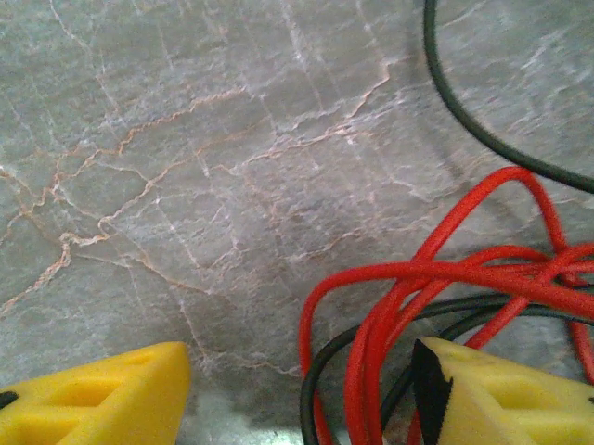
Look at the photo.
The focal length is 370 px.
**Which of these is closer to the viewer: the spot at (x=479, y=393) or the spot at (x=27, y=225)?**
spot at (x=479, y=393)

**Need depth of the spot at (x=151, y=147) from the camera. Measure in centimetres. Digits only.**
10.6

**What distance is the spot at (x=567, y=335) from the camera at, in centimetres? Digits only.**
10.2

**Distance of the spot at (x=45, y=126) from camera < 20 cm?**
Yep.

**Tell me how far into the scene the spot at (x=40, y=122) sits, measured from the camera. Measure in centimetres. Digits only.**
10.7

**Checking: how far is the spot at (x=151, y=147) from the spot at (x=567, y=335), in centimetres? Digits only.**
13.0

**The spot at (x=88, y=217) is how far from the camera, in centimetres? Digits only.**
10.6

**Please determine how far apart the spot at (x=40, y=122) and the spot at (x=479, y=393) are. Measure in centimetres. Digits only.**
13.1

